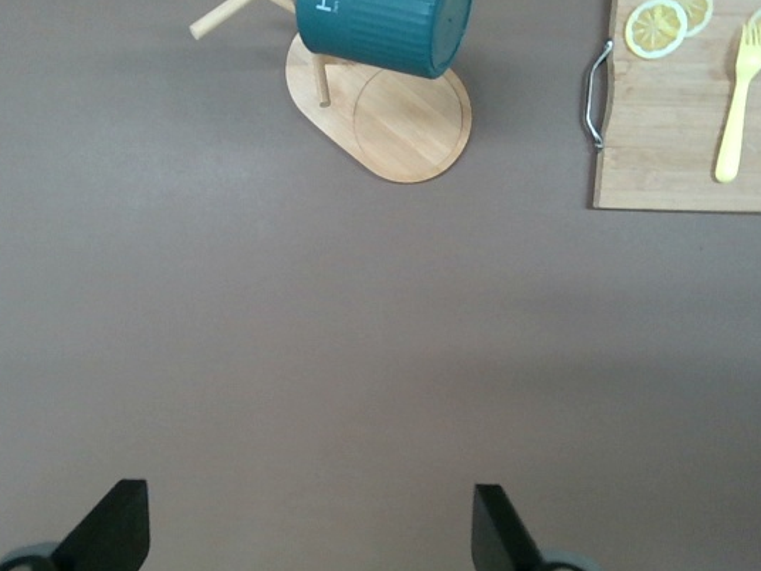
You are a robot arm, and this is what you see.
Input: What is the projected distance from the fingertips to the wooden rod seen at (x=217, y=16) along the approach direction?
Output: Roughly 0.23 metres ahead of the tips.
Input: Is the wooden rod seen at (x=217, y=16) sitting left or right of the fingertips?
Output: Should be left.
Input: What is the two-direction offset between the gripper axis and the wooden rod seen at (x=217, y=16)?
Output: The gripper should go 0.08 metres left and 0.24 metres up.
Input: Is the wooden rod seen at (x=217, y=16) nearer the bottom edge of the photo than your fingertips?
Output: No.
